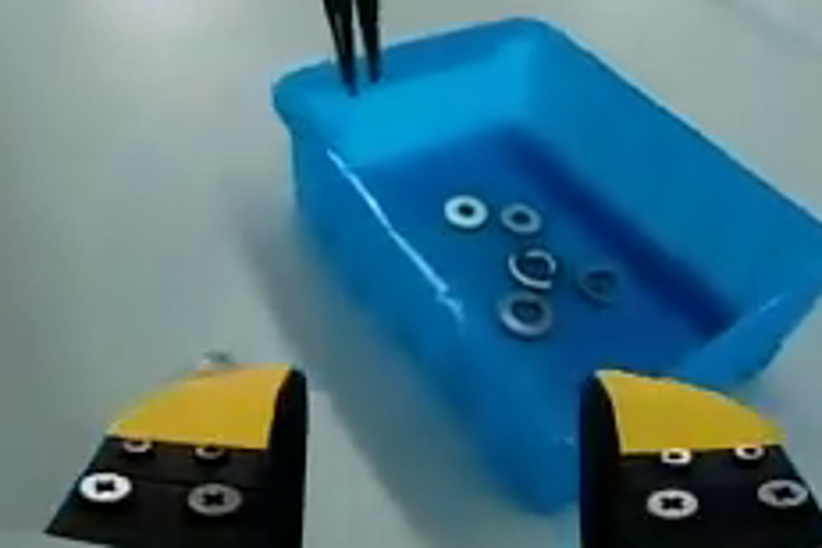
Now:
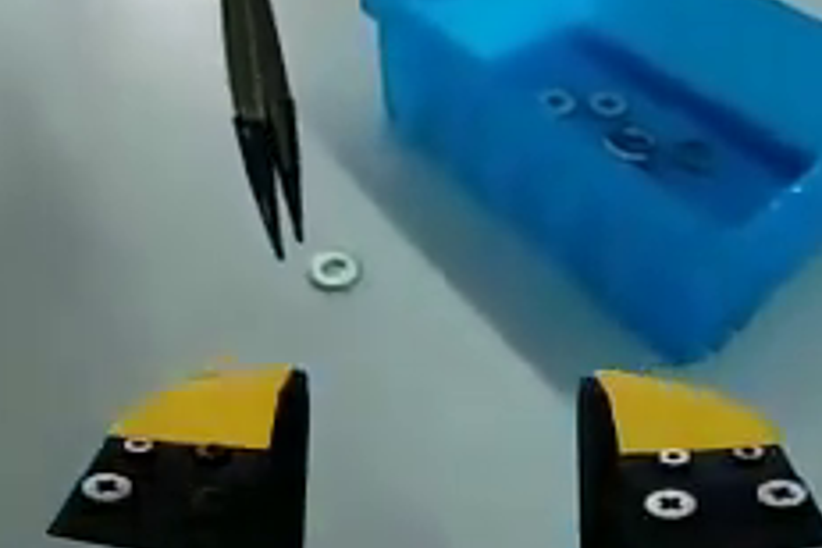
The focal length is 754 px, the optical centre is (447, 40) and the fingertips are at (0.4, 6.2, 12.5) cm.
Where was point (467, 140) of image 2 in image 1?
[361, 257]
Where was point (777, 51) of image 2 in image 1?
[702, 191]
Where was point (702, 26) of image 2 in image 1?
[631, 150]
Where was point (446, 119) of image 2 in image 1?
[345, 228]
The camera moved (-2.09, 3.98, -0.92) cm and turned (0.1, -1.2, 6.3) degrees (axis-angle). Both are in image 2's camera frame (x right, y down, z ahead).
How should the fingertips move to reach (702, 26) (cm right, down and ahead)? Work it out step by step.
Match in image 1: (631, 150)
Lens distortion: small
Corrected for the turn = (631, 150) rotated by (-0.1, 1.2, -6.3) degrees = (659, 130)
Shift in y = 130 - 26 = 104 px
Pixels from centre = 130 - 40 = 90 px
Depth = (focal length * move down - pixels from centre * move ahead) / shift = (754 * 3.98 - 90 * (-0.92)) / 104 = (3000.92 - (-82.8)) / 104 = 3083.72 / 104 = 29.7 cm
Right of the camera ≈ 10.4 cm
Down from the camera ≈ -0.6 cm
Offset = (right, down, depth) - fingertips = (10.4, -0.6, 29.7) - (0.4, 6.2, 12.5) = (10.0, -6.8, 17.2) cm
Would the fingertips close on that exact spot? no
